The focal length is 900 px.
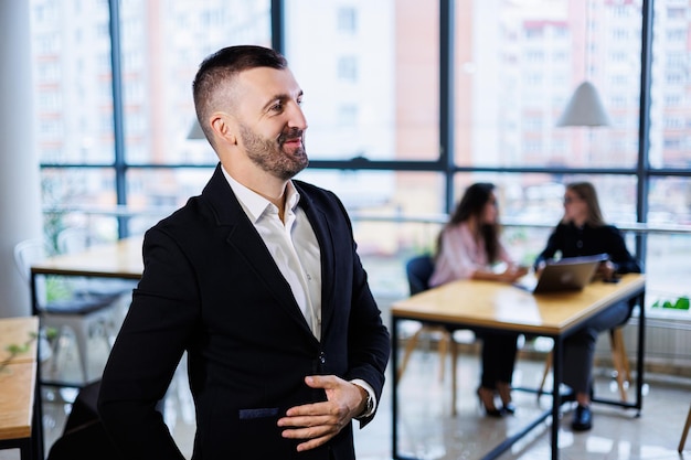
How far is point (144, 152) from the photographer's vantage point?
22.9 feet

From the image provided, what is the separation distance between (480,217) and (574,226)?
1.68ft

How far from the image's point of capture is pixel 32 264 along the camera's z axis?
4.98 m

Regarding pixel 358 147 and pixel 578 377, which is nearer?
pixel 578 377

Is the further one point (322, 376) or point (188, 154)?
point (188, 154)

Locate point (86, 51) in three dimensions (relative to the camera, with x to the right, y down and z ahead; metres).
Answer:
(-2.03, -1.40, 7.11)

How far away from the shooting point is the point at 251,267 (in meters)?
1.58

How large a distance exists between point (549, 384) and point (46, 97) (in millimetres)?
4611

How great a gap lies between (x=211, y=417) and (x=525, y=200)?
4.38 m

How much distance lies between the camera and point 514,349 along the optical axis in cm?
463

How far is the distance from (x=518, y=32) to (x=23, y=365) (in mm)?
3811

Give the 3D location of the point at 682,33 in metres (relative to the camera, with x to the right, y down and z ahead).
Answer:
(1.92, -1.12, 5.16)

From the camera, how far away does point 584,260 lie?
4.24m

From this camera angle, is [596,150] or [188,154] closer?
[596,150]

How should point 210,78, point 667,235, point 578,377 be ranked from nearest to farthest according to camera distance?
1. point 210,78
2. point 578,377
3. point 667,235

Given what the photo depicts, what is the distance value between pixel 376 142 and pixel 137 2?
2268 mm

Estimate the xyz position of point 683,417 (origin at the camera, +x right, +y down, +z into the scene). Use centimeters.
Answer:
(170, 94, 455)

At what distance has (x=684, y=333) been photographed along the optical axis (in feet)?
17.1

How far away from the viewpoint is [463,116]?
5891 millimetres

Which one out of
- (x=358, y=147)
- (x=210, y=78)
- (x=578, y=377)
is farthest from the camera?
(x=358, y=147)

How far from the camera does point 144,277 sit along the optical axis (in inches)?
61.0

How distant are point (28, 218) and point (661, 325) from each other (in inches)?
152

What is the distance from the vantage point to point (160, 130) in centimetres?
694
